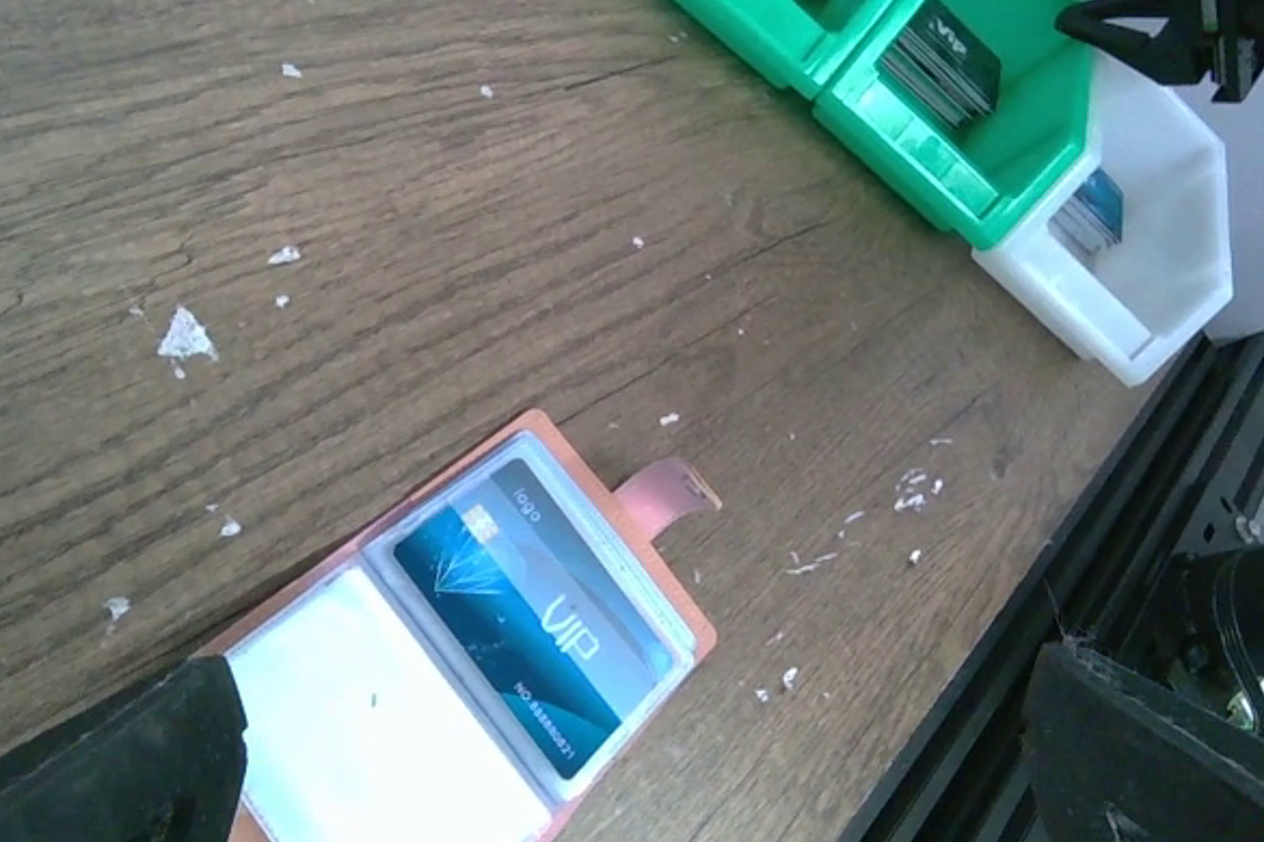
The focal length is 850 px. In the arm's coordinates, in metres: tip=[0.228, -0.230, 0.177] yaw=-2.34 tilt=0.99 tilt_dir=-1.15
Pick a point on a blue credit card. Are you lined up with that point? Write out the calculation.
Blue credit card: pixel (498, 560)
Spot straight below the gripper: (341, 762)
Error right in the picture ≈ 0.040 m
Error up in the picture ≈ 0.059 m
Picture right, in the arm's axes = (cos(yaw), sin(yaw)) = (cos(-2.34), sin(-2.34)) = (-0.696, -0.718)
Picture up, in the arm's axes = (-sin(yaw), cos(yaw)) = (0.718, -0.696)
Move = error right × picture right + error up × picture up = 0.040 × (-0.696, -0.718) + 0.059 × (0.718, -0.696) = (0.015, -0.070) m
New position = tip + move = (0.228, -0.230) + (0.015, -0.070) = (0.243, -0.300) m
Distance to move = √(0.015² + (-0.070)²) = 0.072 m
Lined up (within 0.02 m)? 0.072 ≥ 0.02, so no
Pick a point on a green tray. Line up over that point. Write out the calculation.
Green tray: pixel (977, 182)
Spot straight below the gripper: (341, 762)
Error right in the picture ≈ 0.265 m
Error up in the picture ≈ 0.271 m
Picture right, in the arm's axes = (cos(yaw), sin(yaw)) = (cos(-2.34), sin(-2.34)) = (-0.696, -0.718)
Picture up, in the arm's axes = (-sin(yaw), cos(yaw)) = (0.718, -0.696)
Move = error right × picture right + error up × picture up = 0.265 × (-0.696, -0.718) + 0.271 × (0.718, -0.696) = (0.010, -0.379) m
New position = tip + move = (0.228, -0.230) + (0.010, -0.379) = (0.238, -0.609) m
Distance to move = √(0.010² + (-0.379)²) = 0.379 m
Lined up before the move (within 0.02 m)? 0.379 ≥ 0.02, so no
